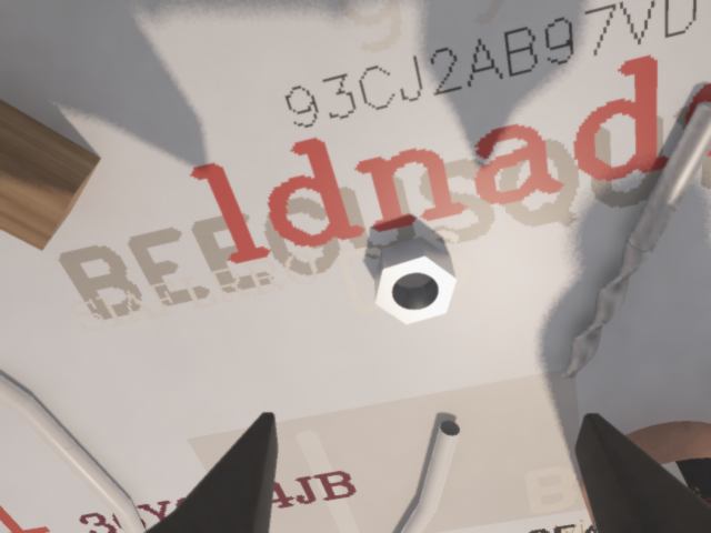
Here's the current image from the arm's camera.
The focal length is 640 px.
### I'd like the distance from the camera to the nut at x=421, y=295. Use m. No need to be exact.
roughly 0.18 meters

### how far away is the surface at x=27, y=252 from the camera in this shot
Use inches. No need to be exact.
roughly 7 inches

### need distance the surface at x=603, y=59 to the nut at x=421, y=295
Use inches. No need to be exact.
roughly 3 inches

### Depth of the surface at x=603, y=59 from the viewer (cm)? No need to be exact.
roughly 14 centimeters

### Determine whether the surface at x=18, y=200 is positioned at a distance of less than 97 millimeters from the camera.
no

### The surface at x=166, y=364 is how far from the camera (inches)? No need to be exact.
roughly 8 inches

